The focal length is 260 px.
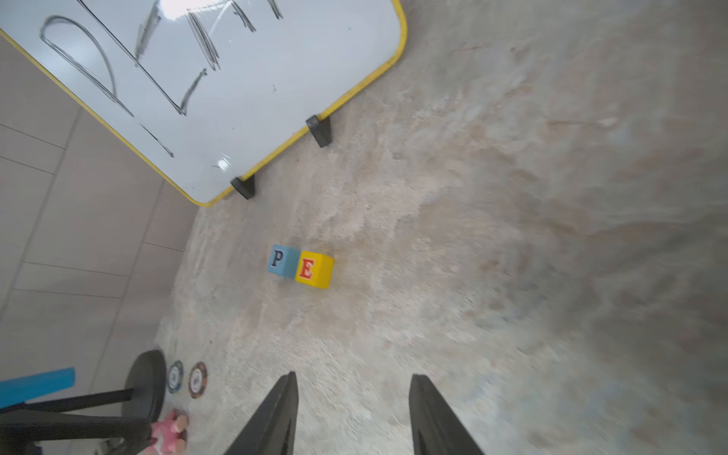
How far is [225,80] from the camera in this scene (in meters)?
0.267

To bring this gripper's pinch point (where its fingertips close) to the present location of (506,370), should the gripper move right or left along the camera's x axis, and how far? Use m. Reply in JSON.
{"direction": "right", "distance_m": 0.096}

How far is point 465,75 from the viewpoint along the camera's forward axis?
21.9cm

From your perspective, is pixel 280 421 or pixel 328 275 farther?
pixel 328 275

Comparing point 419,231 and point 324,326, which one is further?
point 324,326

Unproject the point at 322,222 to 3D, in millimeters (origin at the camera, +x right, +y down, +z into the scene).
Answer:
(-33, -19, 282)

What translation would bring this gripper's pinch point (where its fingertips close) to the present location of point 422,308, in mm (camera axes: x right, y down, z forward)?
(54, -2, 103)

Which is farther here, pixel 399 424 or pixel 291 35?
pixel 291 35

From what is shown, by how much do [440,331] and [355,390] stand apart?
0.089m

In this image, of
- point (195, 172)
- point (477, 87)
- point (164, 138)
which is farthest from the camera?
point (195, 172)

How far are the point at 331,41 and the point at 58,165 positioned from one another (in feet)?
1.535

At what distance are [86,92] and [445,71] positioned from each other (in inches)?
15.31

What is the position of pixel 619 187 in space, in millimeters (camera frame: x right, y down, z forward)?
(155, -29, 147)

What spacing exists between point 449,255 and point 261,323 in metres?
0.229

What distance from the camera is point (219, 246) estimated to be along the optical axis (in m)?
0.402

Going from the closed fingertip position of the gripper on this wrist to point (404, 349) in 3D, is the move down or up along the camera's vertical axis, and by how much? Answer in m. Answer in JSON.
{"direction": "down", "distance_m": 0.028}

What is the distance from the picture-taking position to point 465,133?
0.208 m

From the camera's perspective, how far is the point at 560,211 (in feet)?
0.526

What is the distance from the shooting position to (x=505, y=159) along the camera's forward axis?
0.186 metres

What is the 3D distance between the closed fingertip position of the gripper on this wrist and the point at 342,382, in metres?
0.145

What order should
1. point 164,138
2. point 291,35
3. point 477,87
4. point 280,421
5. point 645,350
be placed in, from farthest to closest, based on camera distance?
1. point 164,138
2. point 291,35
3. point 477,87
4. point 645,350
5. point 280,421

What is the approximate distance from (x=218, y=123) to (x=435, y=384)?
330mm

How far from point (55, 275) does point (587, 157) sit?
2.202ft

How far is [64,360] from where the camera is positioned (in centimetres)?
42.0

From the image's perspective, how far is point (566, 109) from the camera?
0.171 m

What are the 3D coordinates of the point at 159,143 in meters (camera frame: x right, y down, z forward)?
(-0.247, -0.116, 0.327)

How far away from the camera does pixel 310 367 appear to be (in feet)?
0.814
